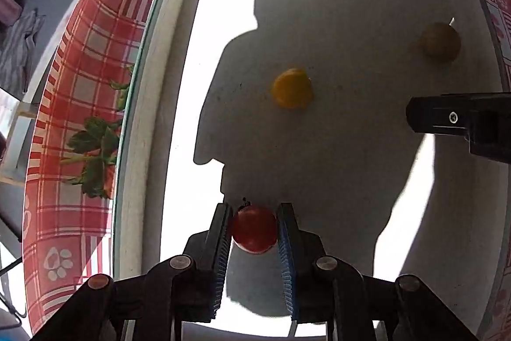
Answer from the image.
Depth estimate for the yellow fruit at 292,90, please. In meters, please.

Roughly 0.122 meters

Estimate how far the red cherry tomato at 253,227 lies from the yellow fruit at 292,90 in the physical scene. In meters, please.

Roughly 0.064 meters

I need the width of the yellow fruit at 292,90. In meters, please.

Roughly 0.019 meters

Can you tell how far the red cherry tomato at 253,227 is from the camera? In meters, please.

Roughly 0.115 meters

